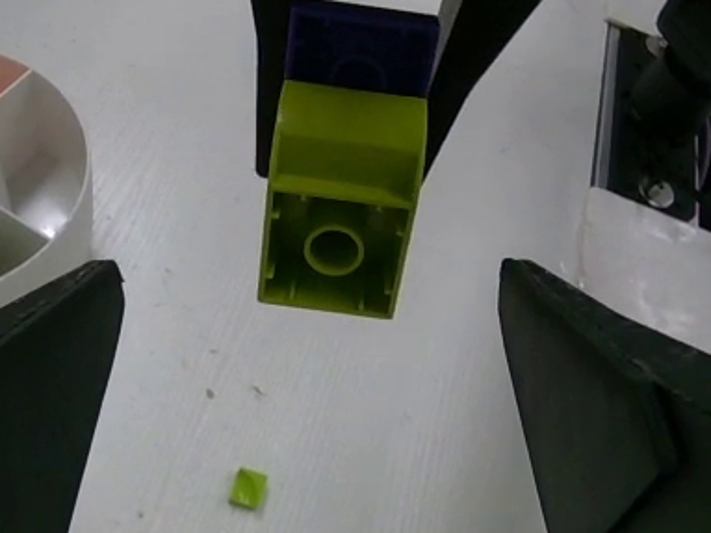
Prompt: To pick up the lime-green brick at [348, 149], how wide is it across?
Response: 2.9 centimetres.

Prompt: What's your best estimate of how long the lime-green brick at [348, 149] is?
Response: 4.8 centimetres.

